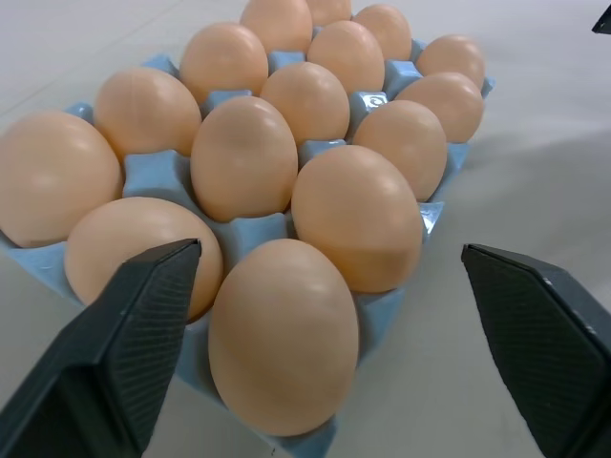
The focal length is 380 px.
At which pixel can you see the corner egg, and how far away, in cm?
(282, 334), 8.7 cm

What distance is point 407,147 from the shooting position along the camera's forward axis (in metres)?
0.153

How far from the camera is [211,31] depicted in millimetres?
181

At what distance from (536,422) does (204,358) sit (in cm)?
8.1

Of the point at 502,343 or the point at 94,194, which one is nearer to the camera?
the point at 502,343

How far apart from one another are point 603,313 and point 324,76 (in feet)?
0.453

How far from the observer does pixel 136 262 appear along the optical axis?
0.075 metres

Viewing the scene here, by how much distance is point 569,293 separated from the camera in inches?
2.63

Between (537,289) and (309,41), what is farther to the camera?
(309,41)

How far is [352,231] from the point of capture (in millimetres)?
117

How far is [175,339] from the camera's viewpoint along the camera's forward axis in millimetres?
81

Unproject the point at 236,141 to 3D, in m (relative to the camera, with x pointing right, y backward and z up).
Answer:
(-0.024, -0.133, 0.032)

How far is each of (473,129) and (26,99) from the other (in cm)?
25.4

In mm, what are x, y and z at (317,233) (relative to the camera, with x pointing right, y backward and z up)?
(4, -123, -1)

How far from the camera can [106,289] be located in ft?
0.220

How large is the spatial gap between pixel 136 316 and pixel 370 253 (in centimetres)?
7.4

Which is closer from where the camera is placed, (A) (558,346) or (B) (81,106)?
(A) (558,346)

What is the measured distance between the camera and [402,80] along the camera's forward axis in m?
0.209
